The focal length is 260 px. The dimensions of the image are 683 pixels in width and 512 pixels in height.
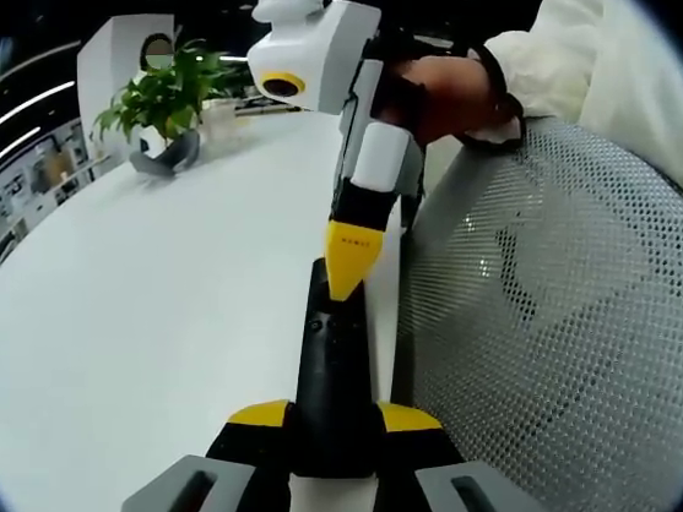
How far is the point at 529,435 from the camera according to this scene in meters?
0.076

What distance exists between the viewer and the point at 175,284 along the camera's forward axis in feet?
0.657

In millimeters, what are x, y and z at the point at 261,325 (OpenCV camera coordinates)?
(-56, 48, 170)

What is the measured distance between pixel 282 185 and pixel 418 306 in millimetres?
270

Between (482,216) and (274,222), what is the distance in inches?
8.32

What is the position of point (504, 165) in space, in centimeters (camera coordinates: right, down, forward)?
(12.2, -6.9, 15.8)

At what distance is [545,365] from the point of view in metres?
0.089

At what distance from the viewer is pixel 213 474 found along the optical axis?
0.045 metres

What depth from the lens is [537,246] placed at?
120mm

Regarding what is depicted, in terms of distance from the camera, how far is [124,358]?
0.134m

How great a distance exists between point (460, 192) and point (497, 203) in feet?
0.135

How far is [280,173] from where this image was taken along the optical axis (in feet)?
1.356

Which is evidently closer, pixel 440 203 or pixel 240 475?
pixel 240 475

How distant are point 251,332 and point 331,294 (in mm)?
69

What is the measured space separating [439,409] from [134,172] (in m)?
0.892

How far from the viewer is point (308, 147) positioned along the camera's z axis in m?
0.552

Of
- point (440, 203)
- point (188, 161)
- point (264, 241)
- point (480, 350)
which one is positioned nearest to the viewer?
point (480, 350)

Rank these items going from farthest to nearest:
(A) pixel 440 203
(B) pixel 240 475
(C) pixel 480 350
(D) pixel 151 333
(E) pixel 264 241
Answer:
(E) pixel 264 241 > (A) pixel 440 203 > (D) pixel 151 333 > (C) pixel 480 350 > (B) pixel 240 475

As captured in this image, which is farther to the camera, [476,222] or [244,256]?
[244,256]

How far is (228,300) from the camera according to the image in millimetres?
187

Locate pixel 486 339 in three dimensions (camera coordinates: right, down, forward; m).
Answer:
(0.086, 0.048, 0.131)

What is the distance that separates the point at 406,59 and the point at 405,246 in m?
0.165
